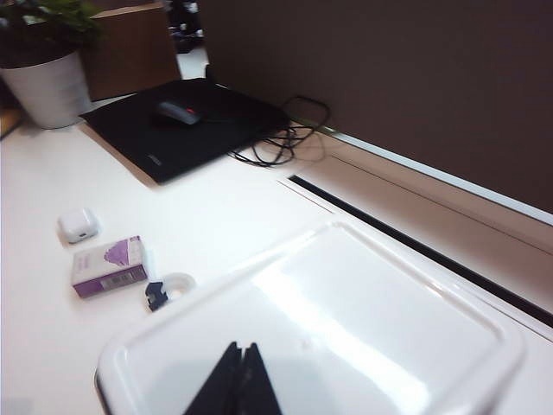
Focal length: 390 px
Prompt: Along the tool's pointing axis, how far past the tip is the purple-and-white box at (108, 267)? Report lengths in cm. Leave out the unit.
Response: 29.4

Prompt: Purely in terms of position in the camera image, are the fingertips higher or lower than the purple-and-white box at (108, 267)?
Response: lower

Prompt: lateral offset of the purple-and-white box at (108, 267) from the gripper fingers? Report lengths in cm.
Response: 20.2 left

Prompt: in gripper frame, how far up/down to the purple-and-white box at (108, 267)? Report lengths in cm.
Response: 22.4 down

